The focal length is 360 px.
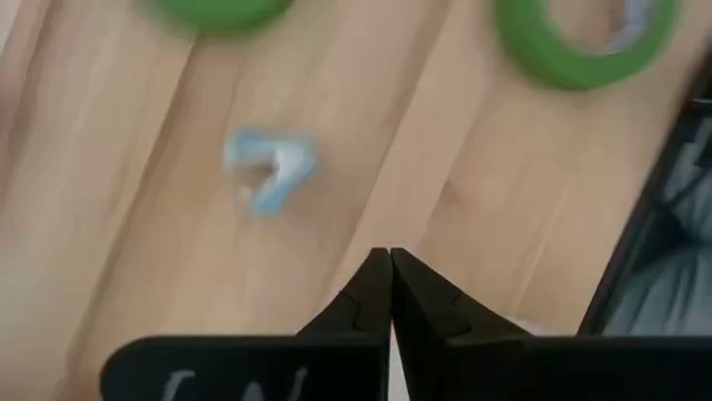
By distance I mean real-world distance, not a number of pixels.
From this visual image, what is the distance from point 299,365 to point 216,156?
8.52 inches

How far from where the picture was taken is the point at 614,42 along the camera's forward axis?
9.50 inches

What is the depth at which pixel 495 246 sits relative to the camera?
264mm

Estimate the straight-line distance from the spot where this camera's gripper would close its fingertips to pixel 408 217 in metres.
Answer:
0.145

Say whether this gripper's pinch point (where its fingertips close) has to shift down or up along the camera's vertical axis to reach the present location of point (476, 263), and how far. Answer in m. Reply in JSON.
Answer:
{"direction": "down", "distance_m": 0.024}

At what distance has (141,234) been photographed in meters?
0.227

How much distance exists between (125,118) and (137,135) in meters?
0.012

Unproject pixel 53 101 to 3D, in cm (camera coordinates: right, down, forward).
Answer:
(-18.1, -6.1, 21.1)

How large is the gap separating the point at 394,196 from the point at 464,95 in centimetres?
8.5

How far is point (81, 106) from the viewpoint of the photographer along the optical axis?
8.42 inches

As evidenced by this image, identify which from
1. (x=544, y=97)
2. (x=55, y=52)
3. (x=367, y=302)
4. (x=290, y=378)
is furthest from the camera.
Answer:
(x=544, y=97)

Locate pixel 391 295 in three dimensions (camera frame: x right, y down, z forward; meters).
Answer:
(0.007, 0.020, 0.078)

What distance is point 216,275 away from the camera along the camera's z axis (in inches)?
9.33

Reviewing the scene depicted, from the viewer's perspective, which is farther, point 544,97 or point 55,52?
point 544,97

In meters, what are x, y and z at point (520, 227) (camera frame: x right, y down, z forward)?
(0.119, 0.017, 0.265)

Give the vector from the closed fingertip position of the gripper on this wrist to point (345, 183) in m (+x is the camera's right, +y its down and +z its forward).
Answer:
(-0.019, -0.033, 0.133)

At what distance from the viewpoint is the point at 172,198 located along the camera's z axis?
22.8 cm

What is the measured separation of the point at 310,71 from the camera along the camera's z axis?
231mm

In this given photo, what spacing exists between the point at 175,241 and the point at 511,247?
0.234m

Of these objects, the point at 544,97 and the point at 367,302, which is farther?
the point at 544,97

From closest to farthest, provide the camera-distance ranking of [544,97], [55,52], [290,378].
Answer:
[290,378] → [55,52] → [544,97]

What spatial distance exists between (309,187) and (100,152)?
129 millimetres

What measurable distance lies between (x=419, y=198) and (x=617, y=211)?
0.522 feet

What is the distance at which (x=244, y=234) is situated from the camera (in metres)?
0.237

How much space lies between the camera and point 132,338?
9.19 inches

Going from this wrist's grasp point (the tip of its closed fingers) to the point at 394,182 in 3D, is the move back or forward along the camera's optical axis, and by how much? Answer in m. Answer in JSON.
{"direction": "forward", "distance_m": 0.138}

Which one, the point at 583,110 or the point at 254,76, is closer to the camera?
the point at 254,76
